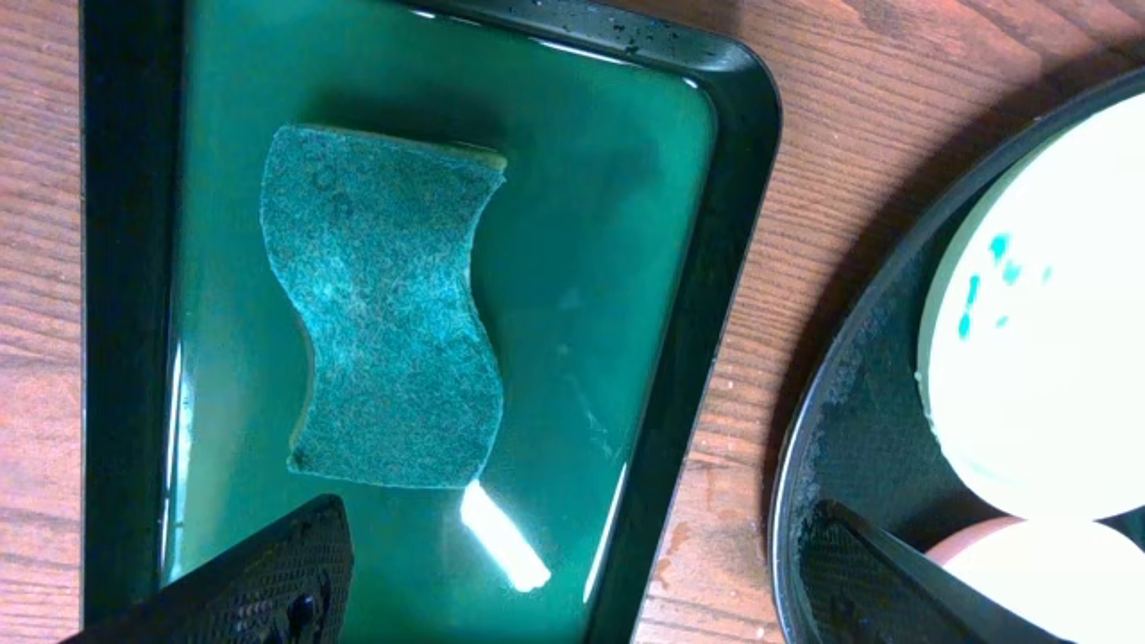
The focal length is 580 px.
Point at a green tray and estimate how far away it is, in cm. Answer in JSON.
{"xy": [621, 104], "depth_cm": 20.1}
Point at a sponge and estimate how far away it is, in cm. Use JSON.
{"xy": [376, 199], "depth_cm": 17.0}
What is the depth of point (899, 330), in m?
0.238
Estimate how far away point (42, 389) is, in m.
0.201
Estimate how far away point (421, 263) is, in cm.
17.9
